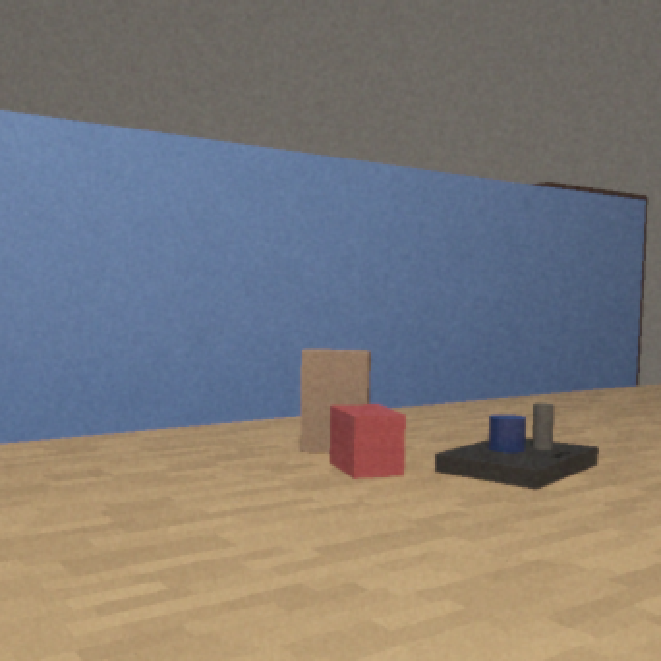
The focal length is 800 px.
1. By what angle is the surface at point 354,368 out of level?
approx. 90 deg
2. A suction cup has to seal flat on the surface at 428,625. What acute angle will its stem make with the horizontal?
approx. 90 deg
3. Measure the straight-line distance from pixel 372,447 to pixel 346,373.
approx. 94 mm
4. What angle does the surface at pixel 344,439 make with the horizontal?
approx. 90 deg
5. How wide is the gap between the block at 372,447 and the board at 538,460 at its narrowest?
approx. 27 mm
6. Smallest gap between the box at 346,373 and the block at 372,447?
approx. 19 mm
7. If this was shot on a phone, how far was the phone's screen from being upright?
approx. 3 deg
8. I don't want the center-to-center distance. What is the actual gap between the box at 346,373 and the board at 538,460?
approx. 73 mm
